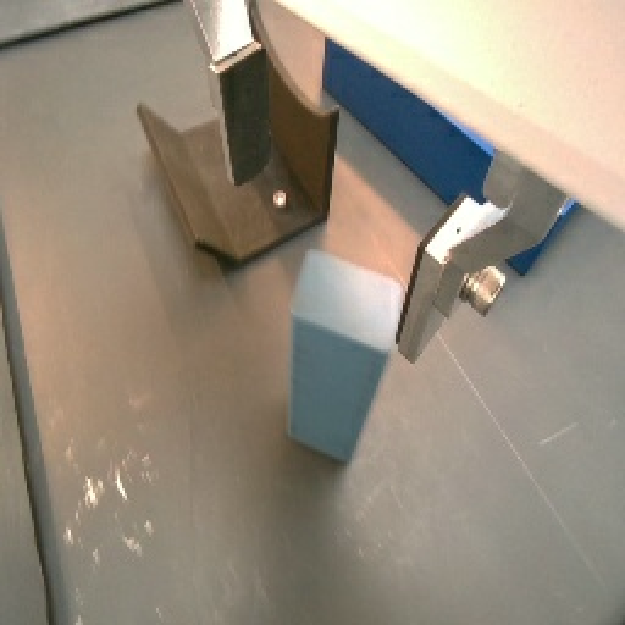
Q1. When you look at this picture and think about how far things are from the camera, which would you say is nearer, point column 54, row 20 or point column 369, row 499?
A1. point column 369, row 499

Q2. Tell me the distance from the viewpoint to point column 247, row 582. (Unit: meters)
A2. 0.195 m

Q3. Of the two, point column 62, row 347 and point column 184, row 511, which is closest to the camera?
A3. point column 184, row 511

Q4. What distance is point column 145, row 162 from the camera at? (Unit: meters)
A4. 0.320 m

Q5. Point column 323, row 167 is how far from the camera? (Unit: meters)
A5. 0.268 m

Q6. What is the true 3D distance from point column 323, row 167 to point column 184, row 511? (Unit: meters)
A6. 0.187 m

